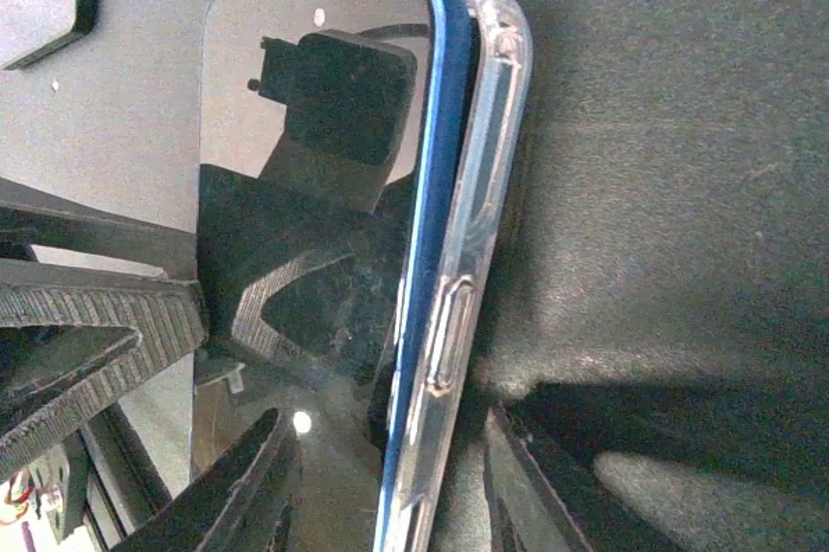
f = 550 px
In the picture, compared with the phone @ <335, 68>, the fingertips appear lower.
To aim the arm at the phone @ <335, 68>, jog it 1 cm left and 6 cm up.
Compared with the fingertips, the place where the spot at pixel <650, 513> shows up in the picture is lower.
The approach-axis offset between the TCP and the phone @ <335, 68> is 2 cm.
